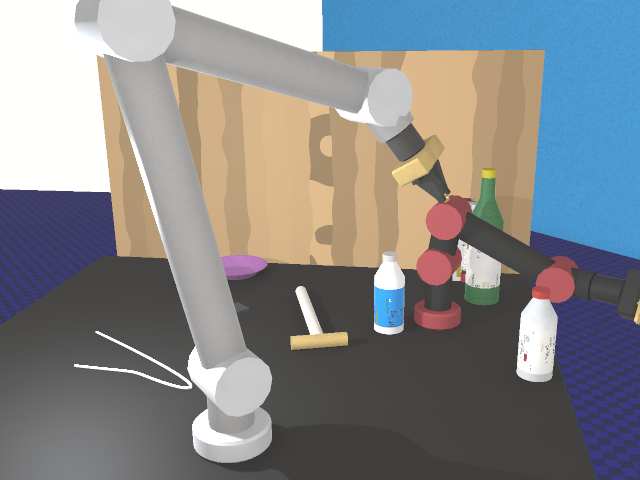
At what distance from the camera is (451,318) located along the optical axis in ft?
4.661

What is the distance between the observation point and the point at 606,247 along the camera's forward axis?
14.882 ft

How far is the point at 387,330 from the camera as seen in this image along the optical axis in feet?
4.625

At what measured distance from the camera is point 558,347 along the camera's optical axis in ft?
10.486

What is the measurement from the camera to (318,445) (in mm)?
1040

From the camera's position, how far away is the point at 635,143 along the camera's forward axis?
424.5cm

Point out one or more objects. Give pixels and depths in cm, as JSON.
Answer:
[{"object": "bottle", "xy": [389, 296], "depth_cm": 138.7}]

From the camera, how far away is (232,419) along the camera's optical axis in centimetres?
100.4

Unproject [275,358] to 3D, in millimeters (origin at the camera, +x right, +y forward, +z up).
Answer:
(-84, 1316, -224)

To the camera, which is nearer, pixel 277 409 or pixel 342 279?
pixel 277 409

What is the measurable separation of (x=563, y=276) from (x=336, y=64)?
0.648 m

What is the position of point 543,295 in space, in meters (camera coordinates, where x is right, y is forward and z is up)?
(0.381, 1.185, -0.095)

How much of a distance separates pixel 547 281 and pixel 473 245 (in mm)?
160

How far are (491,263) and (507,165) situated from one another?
14.23 inches

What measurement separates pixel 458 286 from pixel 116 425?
884 mm

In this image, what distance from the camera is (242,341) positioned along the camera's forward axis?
99.1 centimetres

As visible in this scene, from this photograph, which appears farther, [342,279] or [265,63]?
[342,279]

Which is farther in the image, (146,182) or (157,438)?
(157,438)
